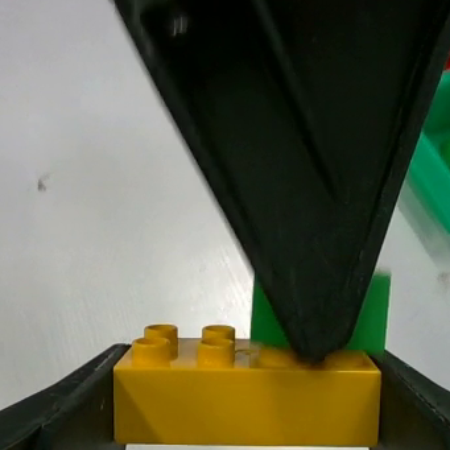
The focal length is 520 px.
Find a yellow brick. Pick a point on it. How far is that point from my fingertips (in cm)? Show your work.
Where the fingertips would meet: pixel (246, 357), depth ≈ 14.9 cm
Yellow brick: pixel (181, 392), depth ≈ 12.3 cm
Forward = object depth - fingertip depth = 12.3 - 14.9 = -2.6 cm
Right of the fingertips ≈ -1.5 cm
Down from the fingertips ≈ 0.5 cm
Distance = √(forward² + right² + down²) = √((-2.6)² + (-1.5)² + 0.5²) = 3.0 cm
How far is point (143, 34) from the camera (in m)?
0.09
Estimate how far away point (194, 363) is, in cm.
12.6
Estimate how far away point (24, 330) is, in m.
0.39
